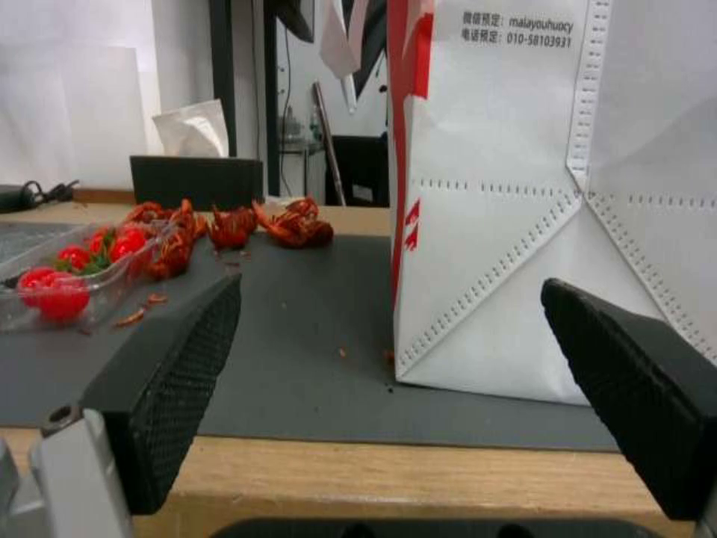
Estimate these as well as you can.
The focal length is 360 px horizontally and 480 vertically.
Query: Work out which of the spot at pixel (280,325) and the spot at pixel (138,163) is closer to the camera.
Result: The spot at pixel (280,325).
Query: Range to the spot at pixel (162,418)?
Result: 7.6 cm.
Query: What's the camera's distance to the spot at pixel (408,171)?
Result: 20.0 cm.
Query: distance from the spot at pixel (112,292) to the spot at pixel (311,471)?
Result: 23.5 cm.
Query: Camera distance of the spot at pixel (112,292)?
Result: 30.3 cm.
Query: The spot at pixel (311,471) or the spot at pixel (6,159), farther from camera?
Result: The spot at pixel (6,159).
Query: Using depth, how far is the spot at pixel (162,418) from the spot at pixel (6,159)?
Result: 104.0 cm.
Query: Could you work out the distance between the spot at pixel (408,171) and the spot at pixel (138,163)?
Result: 65.7 cm.
